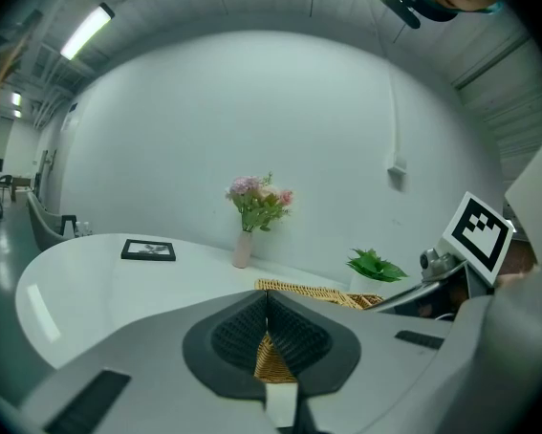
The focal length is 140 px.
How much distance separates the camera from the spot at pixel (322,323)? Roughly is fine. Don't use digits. six centimetres
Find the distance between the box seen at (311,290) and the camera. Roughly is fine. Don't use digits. twenty-five centimetres
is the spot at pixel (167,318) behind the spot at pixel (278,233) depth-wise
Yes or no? no
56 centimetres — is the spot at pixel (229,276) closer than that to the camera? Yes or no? yes
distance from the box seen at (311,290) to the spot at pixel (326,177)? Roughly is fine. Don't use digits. forty-nine centimetres
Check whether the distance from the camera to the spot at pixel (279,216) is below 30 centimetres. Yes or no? no
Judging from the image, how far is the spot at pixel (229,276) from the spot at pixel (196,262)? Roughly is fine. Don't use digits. twelve centimetres
